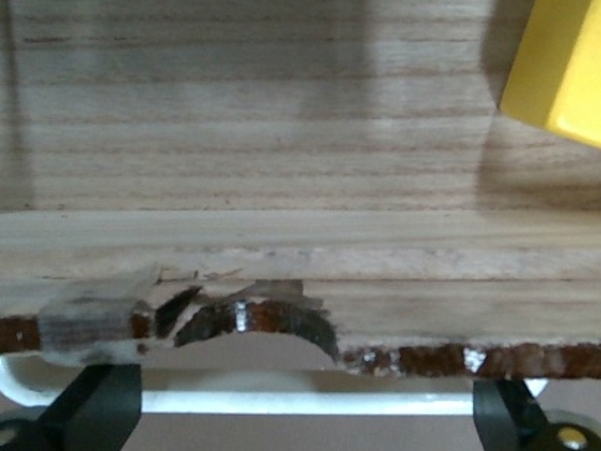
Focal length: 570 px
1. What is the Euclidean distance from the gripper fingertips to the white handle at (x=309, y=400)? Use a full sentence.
The gap between the jaw tips and the white handle at (x=309, y=400) is about 6.2 centimetres.
